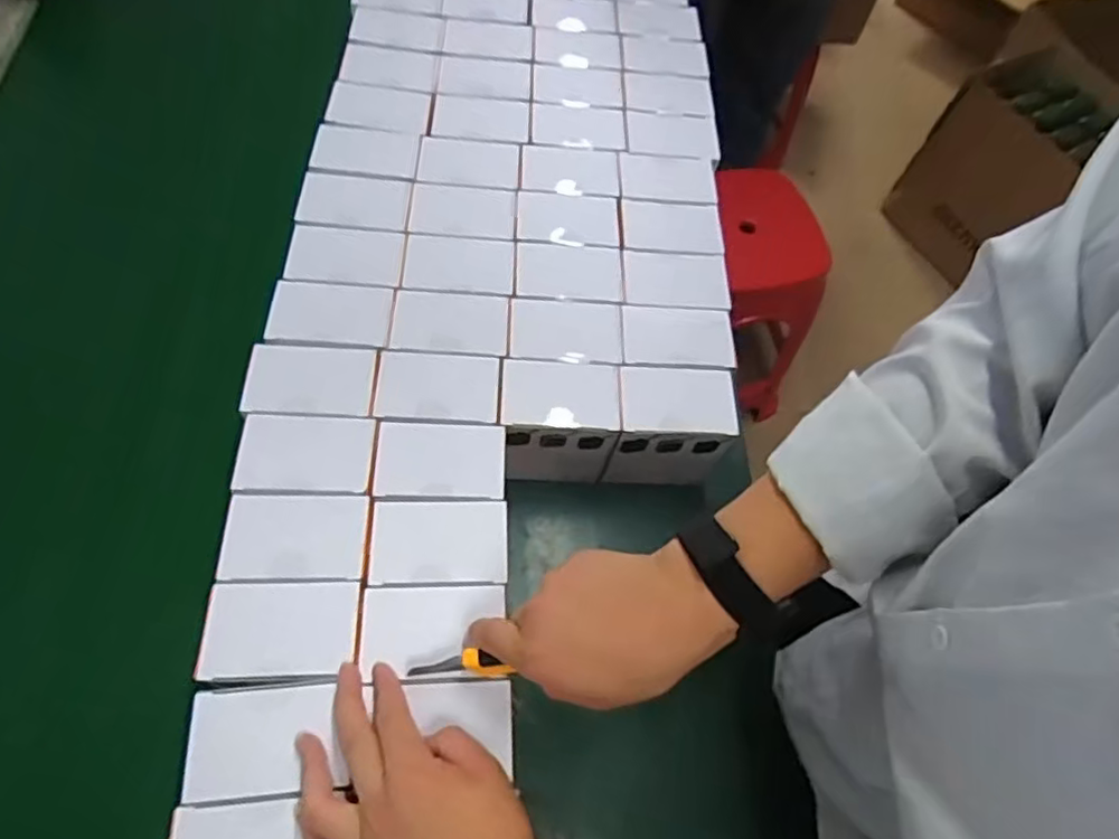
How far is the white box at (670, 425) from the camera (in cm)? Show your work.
Edge pixels: (602, 480), (731, 374)
True size ≈ 15.1 cm
Apparent size = √((731 − 602)² + (480 − 374)²) = 167 px
Focal length ≈ 690 px
Distance = focal length × true size ÷ apparent size = 690 × 15.1 ÷ 167 = 62.4 cm
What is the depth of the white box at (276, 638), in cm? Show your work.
Edge pixels: (203, 633), (355, 631)
True size ≈ 10.2 cm
Apparent size = √((355 − 203)² + (633 − 631)²) = 152 px
Distance = focal length × true size ÷ apparent size = 690 × 10.2 ÷ 152 = 46.3 cm
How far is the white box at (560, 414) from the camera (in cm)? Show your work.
Edge pixels: (560, 363), (560, 481)
True size ≈ 10.5 cm
Apparent size = 481 − 363 = 118 px
Distance = focal length × true size ÷ apparent size = 690 × 10.5 ÷ 118 = 61.4 cm
